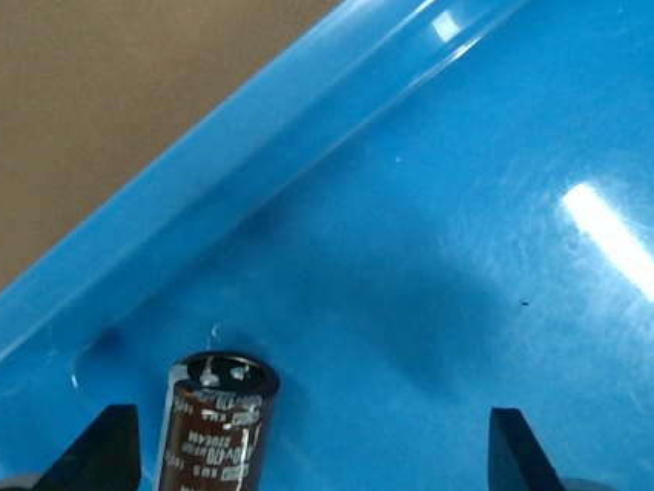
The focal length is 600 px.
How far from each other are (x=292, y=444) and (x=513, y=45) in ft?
0.437

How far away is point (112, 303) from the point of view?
16.8 cm

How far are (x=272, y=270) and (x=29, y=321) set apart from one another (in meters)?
0.064

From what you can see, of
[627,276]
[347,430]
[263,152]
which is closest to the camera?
[263,152]

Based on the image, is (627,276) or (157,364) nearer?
(627,276)

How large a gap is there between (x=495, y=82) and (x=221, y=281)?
9.6 cm

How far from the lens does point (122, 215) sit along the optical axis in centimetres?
14.6

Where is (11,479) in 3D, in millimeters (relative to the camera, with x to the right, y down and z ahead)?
(-84, 62, 164)

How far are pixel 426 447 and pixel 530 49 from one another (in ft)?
0.389

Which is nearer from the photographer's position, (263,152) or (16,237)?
(263,152)

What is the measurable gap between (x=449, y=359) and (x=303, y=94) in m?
0.089

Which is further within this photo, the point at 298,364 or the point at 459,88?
the point at 298,364

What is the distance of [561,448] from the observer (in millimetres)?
176

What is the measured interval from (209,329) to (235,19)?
3.55 inches

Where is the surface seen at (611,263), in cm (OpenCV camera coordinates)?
(7.9, 0.5, 16.2)

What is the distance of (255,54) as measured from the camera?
6.48 inches

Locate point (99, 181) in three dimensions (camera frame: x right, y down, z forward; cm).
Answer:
(-6.8, -1.9, 17.9)

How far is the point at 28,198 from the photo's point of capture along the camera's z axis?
18.3 centimetres

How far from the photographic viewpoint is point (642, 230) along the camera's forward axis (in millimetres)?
159

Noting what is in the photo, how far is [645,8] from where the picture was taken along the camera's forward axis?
0.147 metres

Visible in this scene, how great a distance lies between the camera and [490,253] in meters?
0.166

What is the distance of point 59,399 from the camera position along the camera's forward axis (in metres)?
0.183

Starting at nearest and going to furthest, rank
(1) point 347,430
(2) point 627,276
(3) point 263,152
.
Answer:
1. (3) point 263,152
2. (2) point 627,276
3. (1) point 347,430
